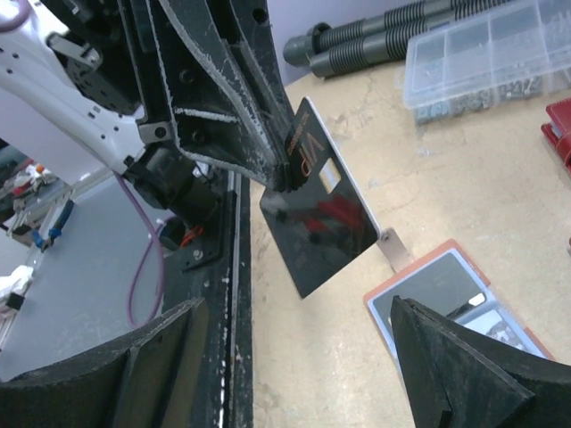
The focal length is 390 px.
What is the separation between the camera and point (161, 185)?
0.51m

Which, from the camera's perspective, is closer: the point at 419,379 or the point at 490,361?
the point at 490,361

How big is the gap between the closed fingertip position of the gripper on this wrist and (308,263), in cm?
1.7

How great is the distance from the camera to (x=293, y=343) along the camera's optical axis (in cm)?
39.7

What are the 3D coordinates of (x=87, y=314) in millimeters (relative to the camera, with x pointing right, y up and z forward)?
(-316, -161, 630)

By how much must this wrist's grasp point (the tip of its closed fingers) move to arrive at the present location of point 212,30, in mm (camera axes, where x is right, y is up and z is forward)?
(-37, 106, 19)

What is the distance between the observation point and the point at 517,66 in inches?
15.53

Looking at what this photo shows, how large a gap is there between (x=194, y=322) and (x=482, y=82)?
16.37 inches

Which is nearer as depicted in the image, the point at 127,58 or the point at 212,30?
the point at 212,30

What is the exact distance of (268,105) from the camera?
163 mm

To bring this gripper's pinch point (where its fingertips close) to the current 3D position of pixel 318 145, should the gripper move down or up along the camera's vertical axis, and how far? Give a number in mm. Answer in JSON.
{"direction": "up", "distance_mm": 51}

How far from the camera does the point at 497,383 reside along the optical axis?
0.214 ft

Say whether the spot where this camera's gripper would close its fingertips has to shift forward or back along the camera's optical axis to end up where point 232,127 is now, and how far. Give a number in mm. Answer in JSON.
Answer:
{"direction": "forward", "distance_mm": 28}

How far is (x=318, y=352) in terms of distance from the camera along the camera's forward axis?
375 millimetres

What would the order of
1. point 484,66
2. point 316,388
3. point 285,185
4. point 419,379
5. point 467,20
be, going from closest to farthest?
1. point 419,379
2. point 285,185
3. point 316,388
4. point 484,66
5. point 467,20

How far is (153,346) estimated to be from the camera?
0.309 feet

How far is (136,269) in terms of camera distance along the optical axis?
62.7cm

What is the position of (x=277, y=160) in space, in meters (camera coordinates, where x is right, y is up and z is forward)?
(-0.003, 0.021, 0.152)

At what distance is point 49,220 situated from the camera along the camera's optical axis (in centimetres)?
94.8

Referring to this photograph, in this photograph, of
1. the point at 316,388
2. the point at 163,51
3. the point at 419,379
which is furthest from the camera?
the point at 316,388

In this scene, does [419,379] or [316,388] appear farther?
[316,388]

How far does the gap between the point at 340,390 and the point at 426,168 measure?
10.08 inches

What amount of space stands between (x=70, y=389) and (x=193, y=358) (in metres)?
0.07

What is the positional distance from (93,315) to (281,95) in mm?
584

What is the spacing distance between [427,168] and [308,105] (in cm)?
34.0

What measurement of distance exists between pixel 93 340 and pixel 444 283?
50.6 cm

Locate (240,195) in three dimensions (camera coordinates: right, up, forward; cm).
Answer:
(-6.8, 2.8, 59.9)
